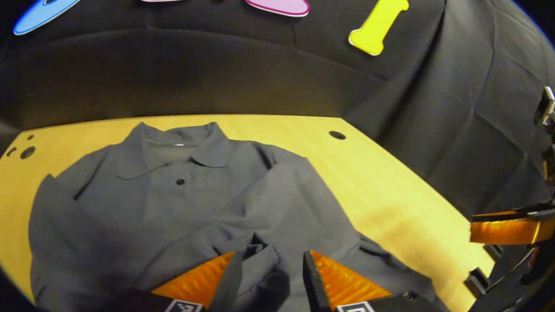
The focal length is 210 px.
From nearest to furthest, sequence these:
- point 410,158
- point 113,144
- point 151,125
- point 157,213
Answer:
point 157,213 < point 113,144 < point 151,125 < point 410,158

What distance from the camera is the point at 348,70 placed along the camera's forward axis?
537 mm

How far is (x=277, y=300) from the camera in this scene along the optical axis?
0.161m

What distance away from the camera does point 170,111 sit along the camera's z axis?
45.7cm

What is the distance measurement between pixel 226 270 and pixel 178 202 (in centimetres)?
19.1

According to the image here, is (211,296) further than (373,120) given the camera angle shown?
No

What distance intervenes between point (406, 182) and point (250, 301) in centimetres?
49.4

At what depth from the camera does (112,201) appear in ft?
0.710

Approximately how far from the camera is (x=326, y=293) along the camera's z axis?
73 millimetres

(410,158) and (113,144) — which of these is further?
(410,158)

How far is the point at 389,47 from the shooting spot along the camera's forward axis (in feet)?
1.670

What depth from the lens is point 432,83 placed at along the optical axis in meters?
0.501

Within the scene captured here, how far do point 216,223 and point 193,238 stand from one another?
42 millimetres

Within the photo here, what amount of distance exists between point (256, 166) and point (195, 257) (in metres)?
0.211

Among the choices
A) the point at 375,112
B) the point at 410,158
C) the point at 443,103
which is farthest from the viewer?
the point at 375,112

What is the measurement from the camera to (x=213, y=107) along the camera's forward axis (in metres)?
0.498

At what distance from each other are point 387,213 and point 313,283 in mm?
342

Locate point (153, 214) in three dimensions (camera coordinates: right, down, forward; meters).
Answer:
(-0.159, 0.084, 0.220)

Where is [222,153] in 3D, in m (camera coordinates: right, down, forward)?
(-0.099, -0.005, 0.362)

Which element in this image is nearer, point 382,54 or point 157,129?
point 157,129

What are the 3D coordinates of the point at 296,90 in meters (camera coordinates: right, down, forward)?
(0.053, -0.204, 0.538)

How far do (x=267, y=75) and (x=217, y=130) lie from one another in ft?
0.644

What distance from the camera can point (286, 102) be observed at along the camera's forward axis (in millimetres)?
566
